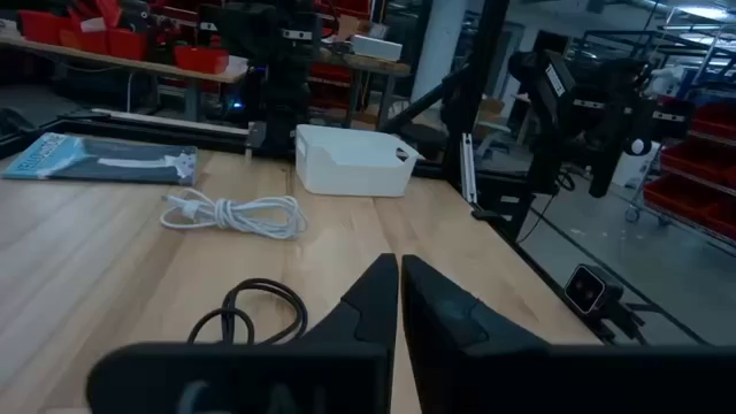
The surface at (408, 269) is how far from the camera?
Maybe 0.094 m.
The surface at (148, 305) is how far from the camera?
Maybe 0.315 m.
The surface at (692, 274) is how far from the camera?
Maybe 2.746 m.
The surface at (683, 290) is how far from the camera?
Maybe 2.487 m.
The surface at (211, 245) is how far from the camera?
Maybe 0.414 m.
